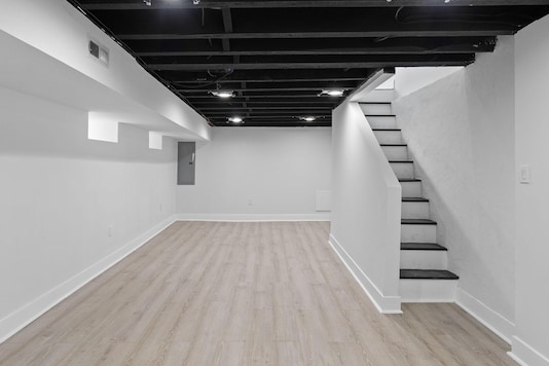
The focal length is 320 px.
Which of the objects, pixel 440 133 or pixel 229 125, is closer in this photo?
pixel 440 133

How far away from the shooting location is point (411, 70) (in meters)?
4.19

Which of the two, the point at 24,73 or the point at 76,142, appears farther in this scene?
the point at 76,142

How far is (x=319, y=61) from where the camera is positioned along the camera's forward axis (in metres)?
2.77

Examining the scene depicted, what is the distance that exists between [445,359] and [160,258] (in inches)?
138

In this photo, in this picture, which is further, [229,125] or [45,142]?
[229,125]

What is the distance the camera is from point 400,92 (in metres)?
4.58

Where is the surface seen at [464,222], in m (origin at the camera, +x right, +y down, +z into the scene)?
(1.77, 0.37, 3.09)

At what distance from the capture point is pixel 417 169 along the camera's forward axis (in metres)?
3.99

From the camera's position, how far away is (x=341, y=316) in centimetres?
283

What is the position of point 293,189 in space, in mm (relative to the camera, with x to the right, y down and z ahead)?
(448, 160, 7788)

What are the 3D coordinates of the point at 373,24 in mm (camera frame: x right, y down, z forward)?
(664, -1072, 2157)

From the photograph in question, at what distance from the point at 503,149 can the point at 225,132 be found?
234 inches

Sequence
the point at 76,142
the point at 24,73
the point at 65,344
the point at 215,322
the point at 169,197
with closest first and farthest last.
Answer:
the point at 24,73
the point at 65,344
the point at 215,322
the point at 76,142
the point at 169,197

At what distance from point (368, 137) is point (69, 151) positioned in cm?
316

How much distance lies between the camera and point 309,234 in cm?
624

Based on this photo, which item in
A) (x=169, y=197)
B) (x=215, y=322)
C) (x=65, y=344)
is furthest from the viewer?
(x=169, y=197)

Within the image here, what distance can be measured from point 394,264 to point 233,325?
4.94 ft

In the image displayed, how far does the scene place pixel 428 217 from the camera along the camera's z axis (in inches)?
147

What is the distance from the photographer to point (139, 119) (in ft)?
12.7

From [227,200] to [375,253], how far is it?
4.96 m

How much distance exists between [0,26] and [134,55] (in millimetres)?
1408

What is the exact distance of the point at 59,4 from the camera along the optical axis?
5.38 ft
